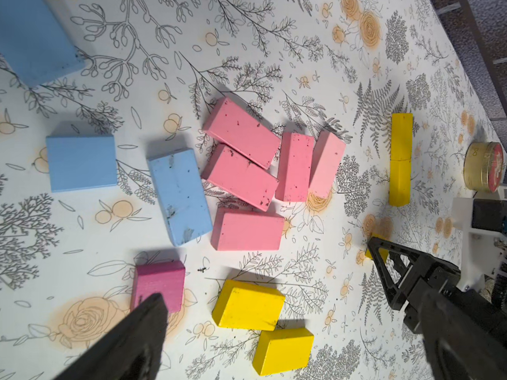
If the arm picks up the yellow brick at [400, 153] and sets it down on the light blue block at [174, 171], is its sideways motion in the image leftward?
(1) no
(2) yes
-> (2)
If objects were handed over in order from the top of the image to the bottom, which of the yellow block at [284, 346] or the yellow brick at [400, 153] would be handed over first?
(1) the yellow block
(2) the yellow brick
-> (2)
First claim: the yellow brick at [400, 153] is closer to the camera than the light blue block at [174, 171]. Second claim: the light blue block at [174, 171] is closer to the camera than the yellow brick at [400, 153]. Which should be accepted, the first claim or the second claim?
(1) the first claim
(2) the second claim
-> (2)
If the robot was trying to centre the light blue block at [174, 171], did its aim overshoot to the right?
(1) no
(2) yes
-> (2)
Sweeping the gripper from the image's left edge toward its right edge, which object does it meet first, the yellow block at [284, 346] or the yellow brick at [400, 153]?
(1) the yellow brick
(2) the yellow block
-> (2)
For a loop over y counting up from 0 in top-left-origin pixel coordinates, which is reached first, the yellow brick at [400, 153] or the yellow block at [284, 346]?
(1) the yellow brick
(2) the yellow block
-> (1)
